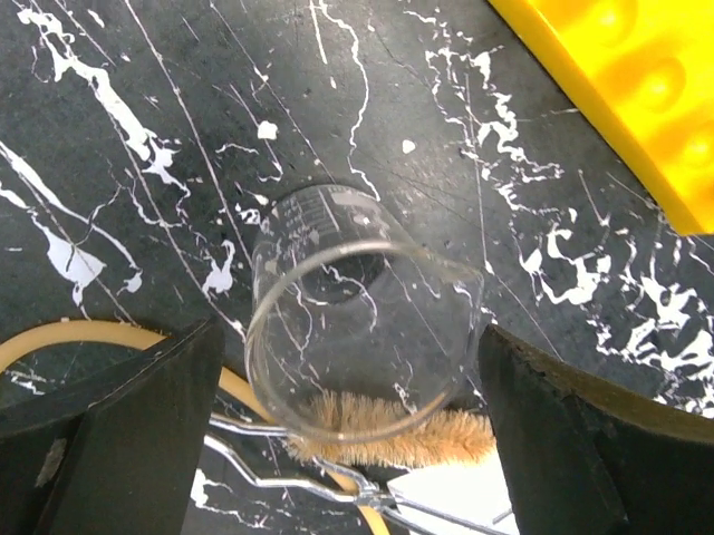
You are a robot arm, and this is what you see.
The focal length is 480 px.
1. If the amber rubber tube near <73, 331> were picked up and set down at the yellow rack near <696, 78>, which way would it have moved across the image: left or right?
Right
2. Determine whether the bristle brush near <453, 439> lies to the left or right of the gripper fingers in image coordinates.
Right
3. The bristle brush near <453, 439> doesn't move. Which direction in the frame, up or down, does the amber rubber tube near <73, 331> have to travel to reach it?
Down
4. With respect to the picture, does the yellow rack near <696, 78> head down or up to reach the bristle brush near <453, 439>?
Down
